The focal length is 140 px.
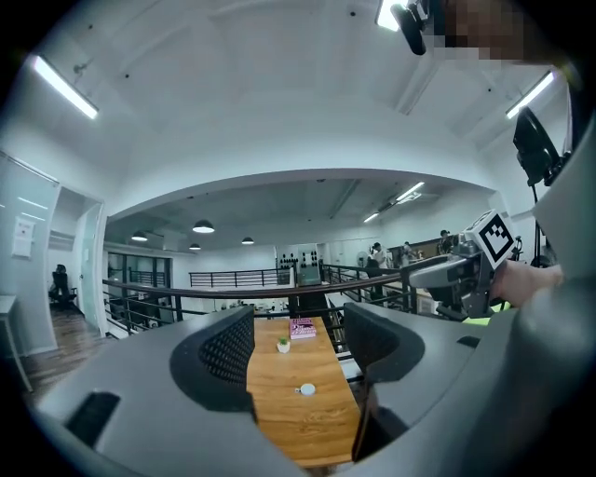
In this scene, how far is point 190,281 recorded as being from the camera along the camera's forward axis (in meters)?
6.55

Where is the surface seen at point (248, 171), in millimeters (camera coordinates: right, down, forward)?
(-553, -705, 1368)

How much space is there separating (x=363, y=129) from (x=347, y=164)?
73.5cm

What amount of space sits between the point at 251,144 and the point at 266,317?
1.87 meters

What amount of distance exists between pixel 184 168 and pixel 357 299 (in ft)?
13.67

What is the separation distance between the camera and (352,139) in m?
1.48

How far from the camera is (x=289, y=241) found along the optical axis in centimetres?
641.5

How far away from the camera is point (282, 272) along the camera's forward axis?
701.8 centimetres

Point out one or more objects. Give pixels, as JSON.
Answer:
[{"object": "tape measure", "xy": [306, 390]}]

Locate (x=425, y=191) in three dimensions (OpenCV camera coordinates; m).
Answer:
(4.056, -1.519, 3.573)

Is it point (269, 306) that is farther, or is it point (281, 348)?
point (269, 306)

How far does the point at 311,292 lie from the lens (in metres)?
1.22

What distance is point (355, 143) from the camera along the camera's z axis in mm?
1468

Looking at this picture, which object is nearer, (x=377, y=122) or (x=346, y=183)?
(x=377, y=122)

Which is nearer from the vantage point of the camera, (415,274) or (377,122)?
(415,274)

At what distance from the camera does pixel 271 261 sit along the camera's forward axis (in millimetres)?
6777

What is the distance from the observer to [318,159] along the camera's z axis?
1.40 metres

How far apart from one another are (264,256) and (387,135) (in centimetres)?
650.9
